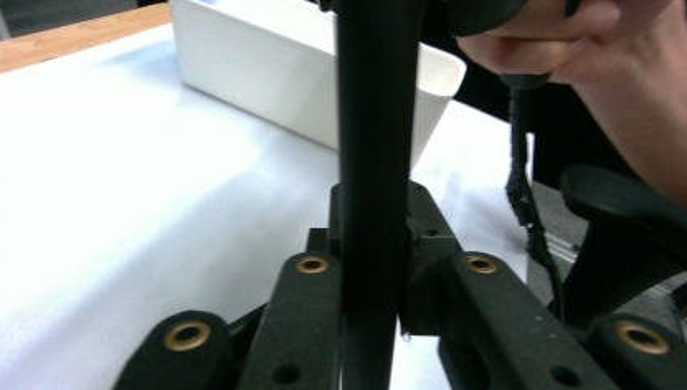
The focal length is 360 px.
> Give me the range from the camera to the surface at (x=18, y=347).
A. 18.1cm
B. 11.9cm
A
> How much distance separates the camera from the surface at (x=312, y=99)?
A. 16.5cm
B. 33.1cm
B
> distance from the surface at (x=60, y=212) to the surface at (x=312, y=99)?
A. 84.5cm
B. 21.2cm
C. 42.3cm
B
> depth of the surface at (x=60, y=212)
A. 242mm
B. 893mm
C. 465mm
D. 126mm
A
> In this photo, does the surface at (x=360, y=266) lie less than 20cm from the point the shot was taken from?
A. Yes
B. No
A
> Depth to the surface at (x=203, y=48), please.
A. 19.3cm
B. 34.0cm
B
